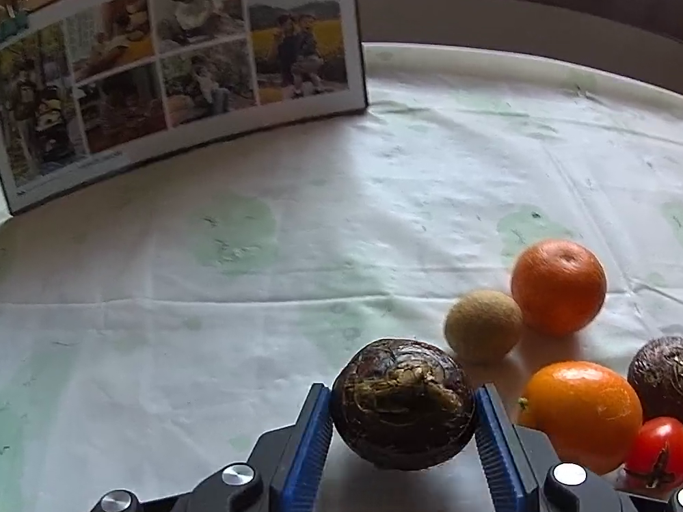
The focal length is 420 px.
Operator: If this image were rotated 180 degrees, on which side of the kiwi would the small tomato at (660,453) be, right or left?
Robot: left
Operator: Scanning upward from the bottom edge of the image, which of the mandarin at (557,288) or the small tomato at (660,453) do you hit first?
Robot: the small tomato
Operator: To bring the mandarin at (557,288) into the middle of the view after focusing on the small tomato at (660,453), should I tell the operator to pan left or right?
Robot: left
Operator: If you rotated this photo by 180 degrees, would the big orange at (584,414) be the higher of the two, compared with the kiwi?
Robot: yes
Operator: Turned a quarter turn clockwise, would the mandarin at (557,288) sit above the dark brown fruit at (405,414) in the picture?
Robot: no
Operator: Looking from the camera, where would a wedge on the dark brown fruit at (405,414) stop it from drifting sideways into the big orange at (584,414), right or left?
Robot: right
